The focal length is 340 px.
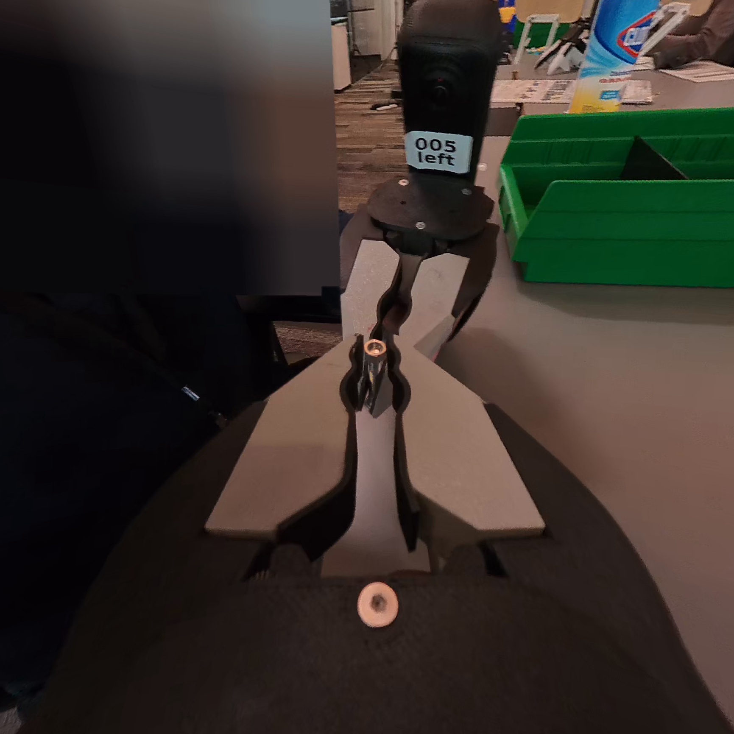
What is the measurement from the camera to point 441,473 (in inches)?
2.92

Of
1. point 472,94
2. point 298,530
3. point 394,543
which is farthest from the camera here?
point 394,543

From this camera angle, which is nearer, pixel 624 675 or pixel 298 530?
pixel 624 675

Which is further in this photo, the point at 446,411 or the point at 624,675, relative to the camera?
the point at 446,411

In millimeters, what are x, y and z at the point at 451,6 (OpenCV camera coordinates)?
(36, -151, 144)

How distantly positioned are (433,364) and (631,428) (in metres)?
0.20

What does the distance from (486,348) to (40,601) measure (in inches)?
14.40

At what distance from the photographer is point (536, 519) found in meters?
0.06

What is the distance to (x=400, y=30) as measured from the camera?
14.9 cm

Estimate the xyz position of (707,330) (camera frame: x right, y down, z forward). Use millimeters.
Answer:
(294, -31, 284)

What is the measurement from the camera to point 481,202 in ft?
0.67

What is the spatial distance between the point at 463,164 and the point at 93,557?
1.151 feet

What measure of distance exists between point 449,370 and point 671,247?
0.23 m

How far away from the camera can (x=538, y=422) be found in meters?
0.24

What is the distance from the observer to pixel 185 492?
0.233ft

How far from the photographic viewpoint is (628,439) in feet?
0.73

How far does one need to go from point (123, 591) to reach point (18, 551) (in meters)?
0.24

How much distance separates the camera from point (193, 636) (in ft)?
0.15

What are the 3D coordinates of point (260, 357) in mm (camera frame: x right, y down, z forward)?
(-115, -10, 379)

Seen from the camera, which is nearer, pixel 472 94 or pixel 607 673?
pixel 607 673

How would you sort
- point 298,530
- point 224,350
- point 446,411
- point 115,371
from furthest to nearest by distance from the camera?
1. point 224,350
2. point 115,371
3. point 446,411
4. point 298,530

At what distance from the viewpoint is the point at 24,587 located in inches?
8.61

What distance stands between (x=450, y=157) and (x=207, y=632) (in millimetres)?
234
